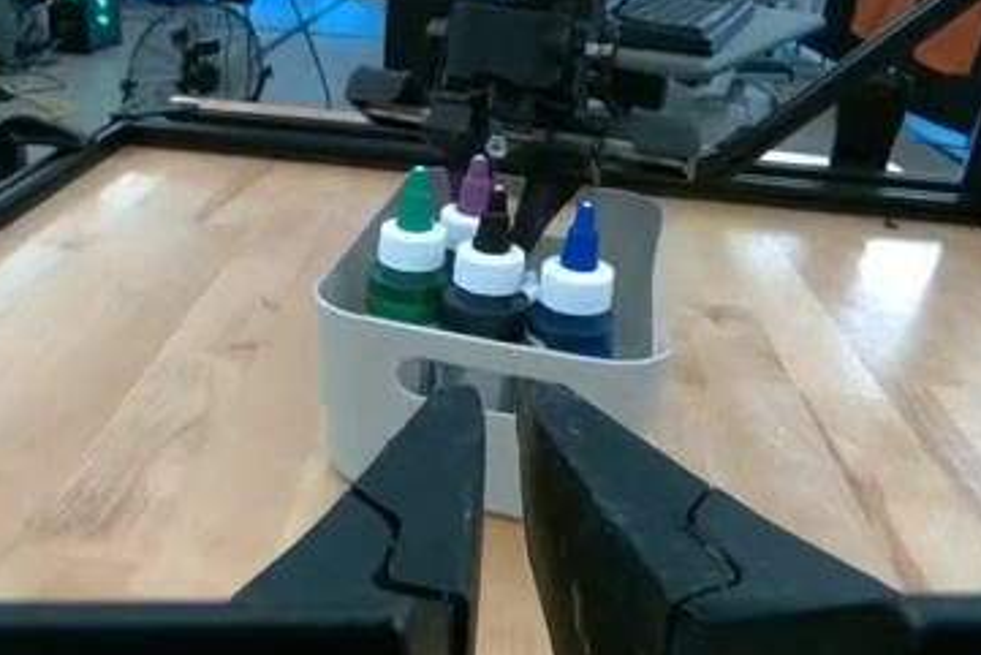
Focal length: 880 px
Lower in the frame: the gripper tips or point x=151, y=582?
point x=151, y=582
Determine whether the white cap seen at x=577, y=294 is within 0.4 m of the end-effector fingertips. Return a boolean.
true
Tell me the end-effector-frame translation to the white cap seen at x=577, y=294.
right: 0.053 m; down: 0.076 m; forward: 0.217 m
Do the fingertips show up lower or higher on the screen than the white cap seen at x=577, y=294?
lower
